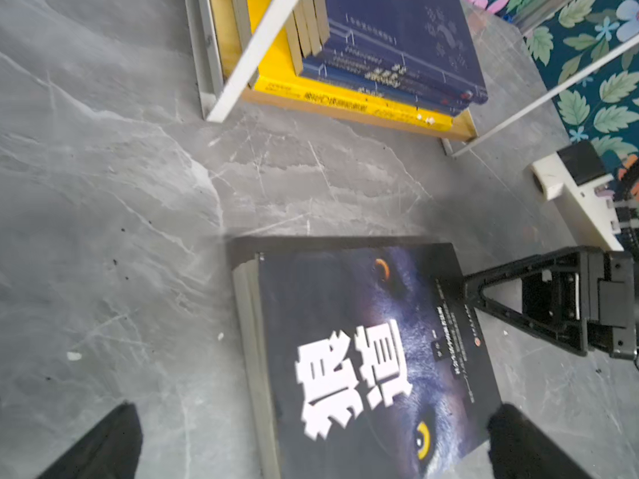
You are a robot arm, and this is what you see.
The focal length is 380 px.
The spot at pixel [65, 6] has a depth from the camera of 22.1 centimeters.
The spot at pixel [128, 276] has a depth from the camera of 19.9 centimeters.
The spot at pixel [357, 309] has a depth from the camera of 25.5 centimeters.
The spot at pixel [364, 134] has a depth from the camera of 34.9 centimeters.
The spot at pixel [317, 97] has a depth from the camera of 26.2 centimeters.
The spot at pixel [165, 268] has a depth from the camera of 21.1 centimeters.
